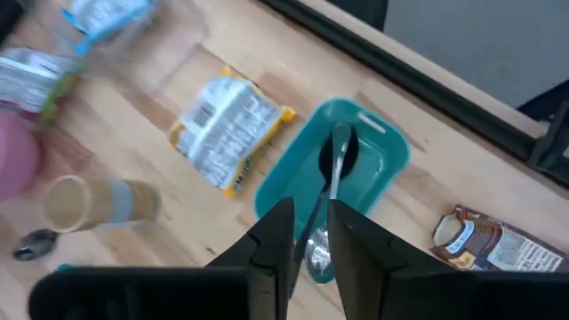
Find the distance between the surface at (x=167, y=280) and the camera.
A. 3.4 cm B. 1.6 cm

A. 3.4 cm

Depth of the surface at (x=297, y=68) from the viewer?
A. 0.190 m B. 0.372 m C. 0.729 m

B. 0.372 m

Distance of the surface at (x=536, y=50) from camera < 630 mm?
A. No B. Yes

A. No

